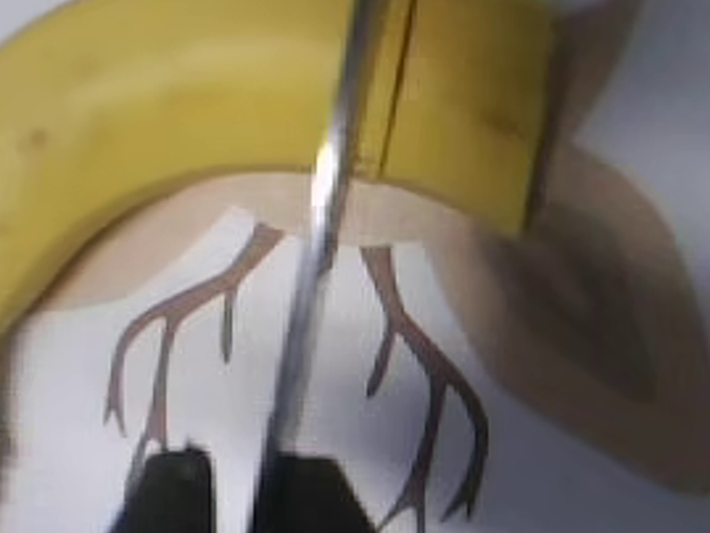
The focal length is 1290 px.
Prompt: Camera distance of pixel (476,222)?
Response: Estimated at 0.222 meters.

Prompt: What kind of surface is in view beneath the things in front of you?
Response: It is a white surface printed with a brown and tan picture that includes branching shapes.

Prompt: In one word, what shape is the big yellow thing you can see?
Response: Curved

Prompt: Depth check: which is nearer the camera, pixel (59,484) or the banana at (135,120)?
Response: The banana at (135,120), it seems.

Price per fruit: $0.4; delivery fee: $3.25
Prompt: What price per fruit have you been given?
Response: $0.4 per fruit

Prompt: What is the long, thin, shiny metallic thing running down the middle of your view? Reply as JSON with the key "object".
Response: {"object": "blade"}

